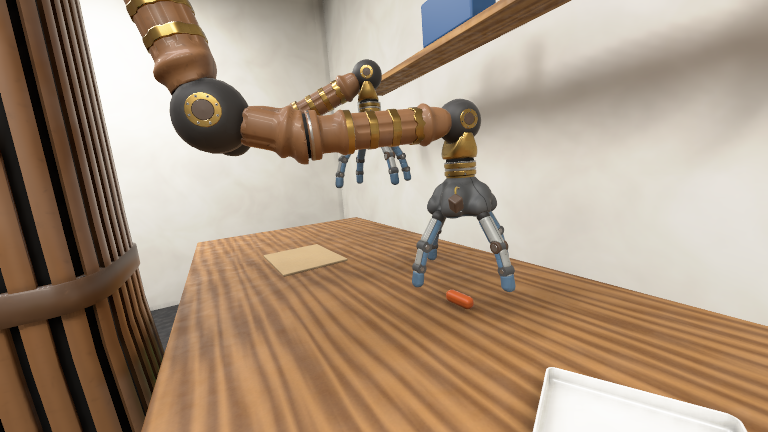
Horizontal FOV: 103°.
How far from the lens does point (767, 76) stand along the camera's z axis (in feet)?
2.652

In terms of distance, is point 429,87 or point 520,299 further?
point 429,87

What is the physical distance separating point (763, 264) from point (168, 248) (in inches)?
148.57

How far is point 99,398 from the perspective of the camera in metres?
0.517

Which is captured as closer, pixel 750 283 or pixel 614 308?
pixel 614 308

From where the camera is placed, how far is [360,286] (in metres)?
0.815

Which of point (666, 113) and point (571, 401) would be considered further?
point (666, 113)

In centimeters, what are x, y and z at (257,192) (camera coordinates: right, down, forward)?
(-135.4, -25.2, 326.7)

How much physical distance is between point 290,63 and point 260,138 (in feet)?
10.887

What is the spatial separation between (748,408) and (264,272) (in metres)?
1.039

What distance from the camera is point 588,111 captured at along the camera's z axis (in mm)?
1198

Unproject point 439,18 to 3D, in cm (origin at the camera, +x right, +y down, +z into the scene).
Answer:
(22.4, -79.6, 123.0)

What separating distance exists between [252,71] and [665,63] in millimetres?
3263

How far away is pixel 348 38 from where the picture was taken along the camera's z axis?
295.1 centimetres

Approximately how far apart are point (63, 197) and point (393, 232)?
1.101 m

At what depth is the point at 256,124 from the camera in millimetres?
453

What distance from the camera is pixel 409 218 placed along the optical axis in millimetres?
2461

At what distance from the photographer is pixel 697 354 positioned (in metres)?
0.452

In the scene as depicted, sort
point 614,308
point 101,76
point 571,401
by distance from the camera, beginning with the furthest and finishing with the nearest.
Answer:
point 101,76 → point 614,308 → point 571,401

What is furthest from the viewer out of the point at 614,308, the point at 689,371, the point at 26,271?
the point at 614,308

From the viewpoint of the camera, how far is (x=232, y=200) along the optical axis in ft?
10.366

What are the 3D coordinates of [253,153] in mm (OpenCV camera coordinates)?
(-1372, -657, 3209)

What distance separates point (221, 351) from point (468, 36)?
1280 millimetres
